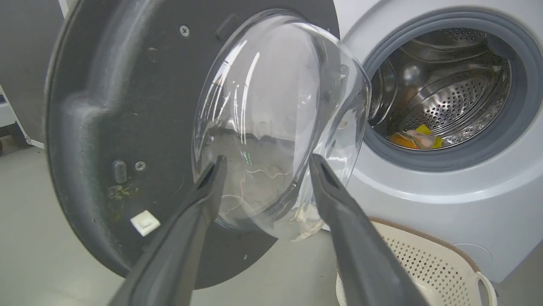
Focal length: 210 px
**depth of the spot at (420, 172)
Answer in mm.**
About 505mm.

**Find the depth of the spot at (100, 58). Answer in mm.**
It's 129mm away.

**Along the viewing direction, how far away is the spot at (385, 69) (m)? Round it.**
0.75m, roughly.

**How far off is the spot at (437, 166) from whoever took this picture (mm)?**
It's 481mm away.

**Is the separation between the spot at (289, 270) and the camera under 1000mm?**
yes

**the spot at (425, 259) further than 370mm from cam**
yes

